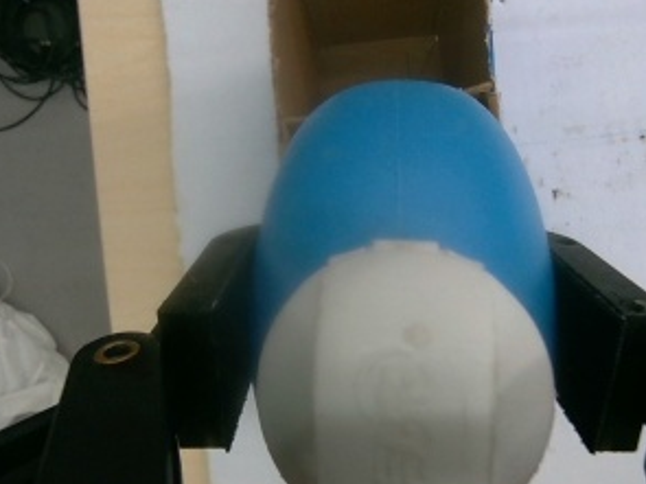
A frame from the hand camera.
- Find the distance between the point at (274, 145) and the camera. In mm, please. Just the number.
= 400
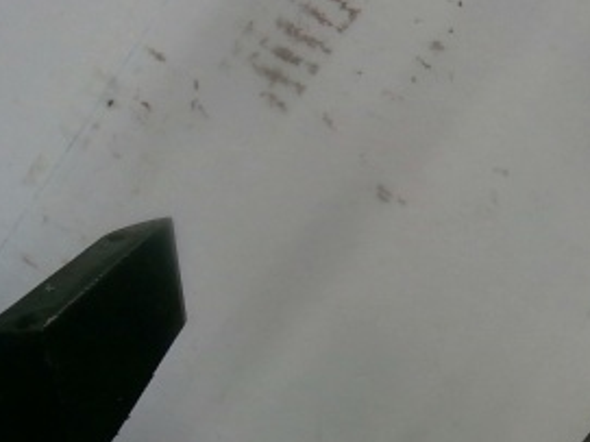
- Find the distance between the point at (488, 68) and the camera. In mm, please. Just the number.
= 219
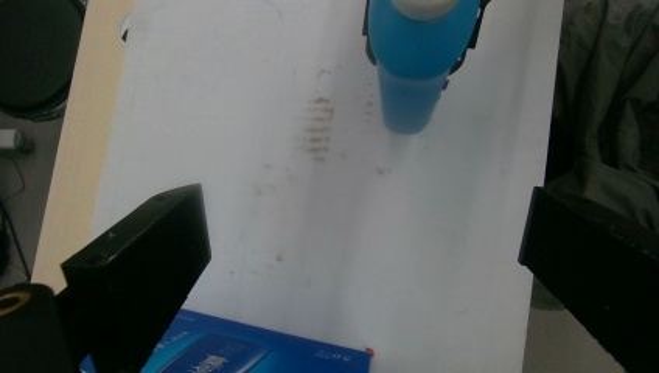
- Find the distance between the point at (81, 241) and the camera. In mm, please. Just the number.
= 434
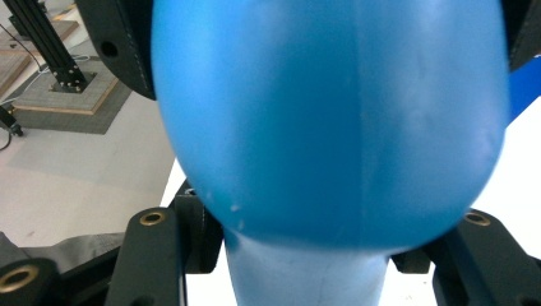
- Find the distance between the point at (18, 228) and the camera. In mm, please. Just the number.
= 989
